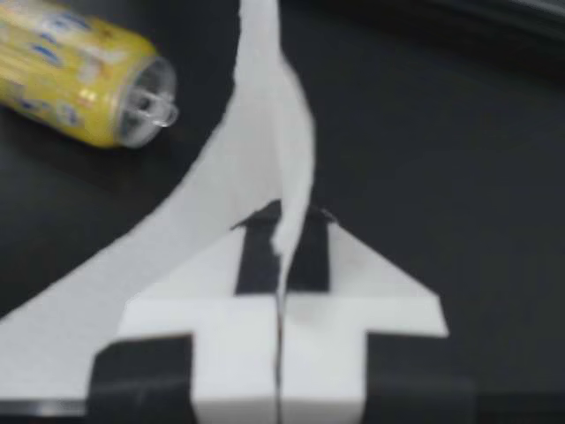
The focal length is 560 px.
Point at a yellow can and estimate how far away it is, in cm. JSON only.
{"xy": [85, 71], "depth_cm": 28.6}
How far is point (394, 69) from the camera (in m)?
0.36
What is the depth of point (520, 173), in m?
0.32
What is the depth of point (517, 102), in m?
0.35
